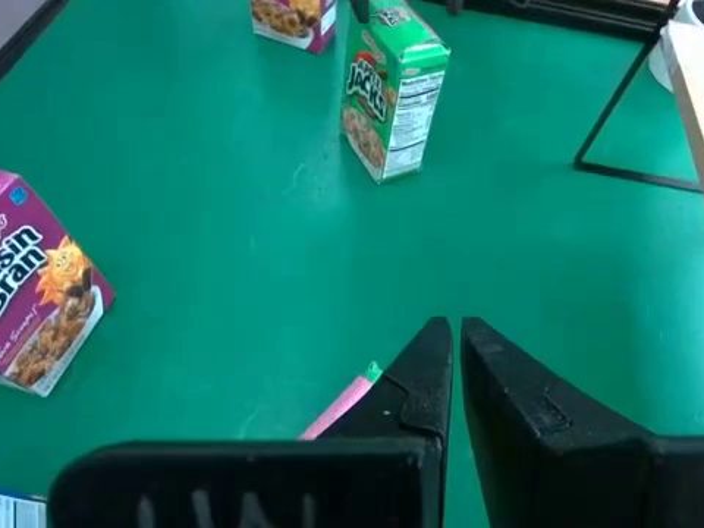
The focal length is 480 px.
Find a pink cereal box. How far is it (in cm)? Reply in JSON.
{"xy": [291, 21], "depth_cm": 45.6}
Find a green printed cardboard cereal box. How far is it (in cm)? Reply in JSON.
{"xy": [398, 52], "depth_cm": 30.4}
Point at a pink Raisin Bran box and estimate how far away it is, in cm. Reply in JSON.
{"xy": [33, 294], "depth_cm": 24.4}
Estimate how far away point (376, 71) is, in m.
0.333
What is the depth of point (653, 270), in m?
0.397
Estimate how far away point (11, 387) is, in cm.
27.7
